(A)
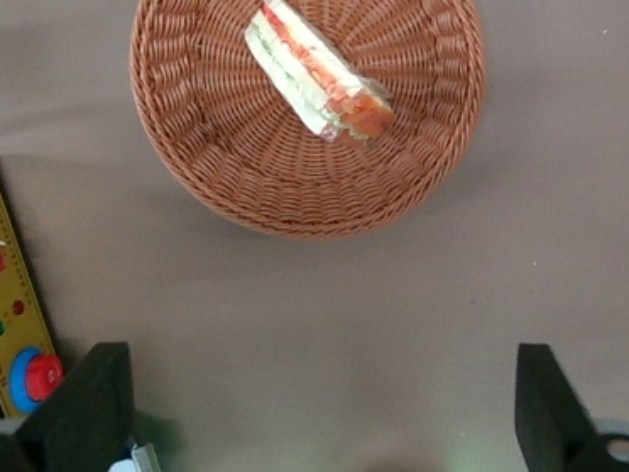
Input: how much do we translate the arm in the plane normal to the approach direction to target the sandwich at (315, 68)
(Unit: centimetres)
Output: Correction is 3.3cm to the left and 5.3cm up.
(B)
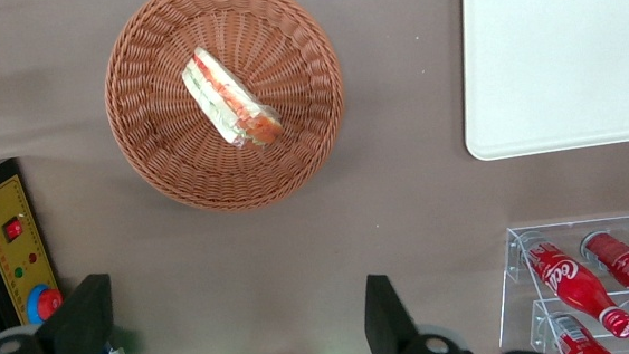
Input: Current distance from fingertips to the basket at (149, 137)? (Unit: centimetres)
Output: 44.8cm from the fingertips.
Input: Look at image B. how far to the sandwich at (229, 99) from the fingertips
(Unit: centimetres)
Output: About 34.0cm.
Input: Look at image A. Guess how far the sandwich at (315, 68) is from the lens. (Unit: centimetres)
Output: 49.4cm or so.
